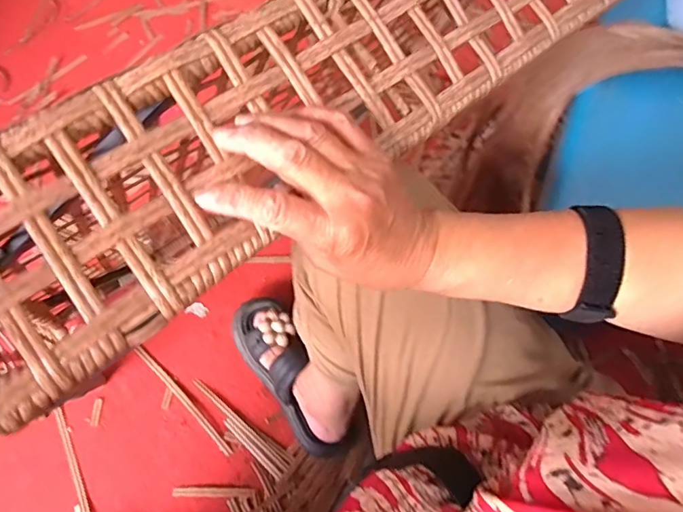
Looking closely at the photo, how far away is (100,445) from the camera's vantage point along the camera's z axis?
0.773 m

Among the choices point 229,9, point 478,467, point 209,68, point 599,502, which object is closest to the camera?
point 599,502

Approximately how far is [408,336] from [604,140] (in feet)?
0.902

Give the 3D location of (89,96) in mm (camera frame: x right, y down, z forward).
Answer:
(-145, -91, 284)

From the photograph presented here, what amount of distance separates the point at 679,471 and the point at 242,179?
0.819 feet

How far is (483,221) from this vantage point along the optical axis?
1.156 ft

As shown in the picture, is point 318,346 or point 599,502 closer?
point 599,502

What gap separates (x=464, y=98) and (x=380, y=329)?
0.211m

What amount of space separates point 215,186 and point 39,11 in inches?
44.27

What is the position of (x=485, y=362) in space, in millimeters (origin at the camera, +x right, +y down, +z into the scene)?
(119, 89, 449)

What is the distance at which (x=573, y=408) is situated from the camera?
0.310 meters

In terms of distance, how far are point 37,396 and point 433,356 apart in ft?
1.033

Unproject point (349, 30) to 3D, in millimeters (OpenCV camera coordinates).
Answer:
(4, -154, 356)

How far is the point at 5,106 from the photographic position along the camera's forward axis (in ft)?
3.230

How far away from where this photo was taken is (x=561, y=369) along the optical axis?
18.54 inches

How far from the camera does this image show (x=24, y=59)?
1.038 meters

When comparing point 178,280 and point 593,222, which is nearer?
point 178,280

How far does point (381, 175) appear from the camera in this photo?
310 millimetres

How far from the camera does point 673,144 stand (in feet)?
1.714

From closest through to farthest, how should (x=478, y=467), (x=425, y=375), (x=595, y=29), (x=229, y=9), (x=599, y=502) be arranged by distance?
(x=599, y=502), (x=478, y=467), (x=425, y=375), (x=595, y=29), (x=229, y=9)

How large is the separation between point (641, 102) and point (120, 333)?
20.23 inches

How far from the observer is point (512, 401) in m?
0.451

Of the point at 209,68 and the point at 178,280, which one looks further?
the point at 209,68
